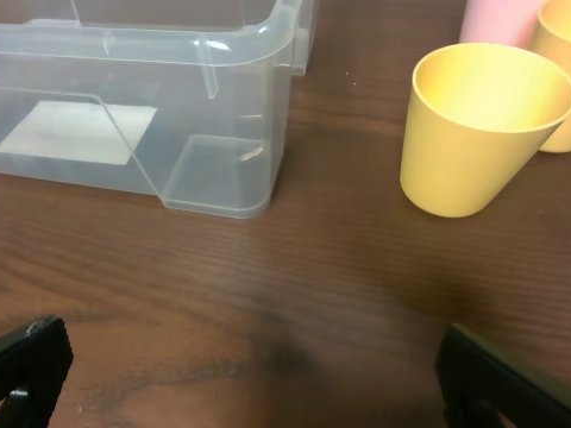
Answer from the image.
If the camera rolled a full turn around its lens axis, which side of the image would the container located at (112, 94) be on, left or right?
Left
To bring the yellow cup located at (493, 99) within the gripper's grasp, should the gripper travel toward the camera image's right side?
Yes
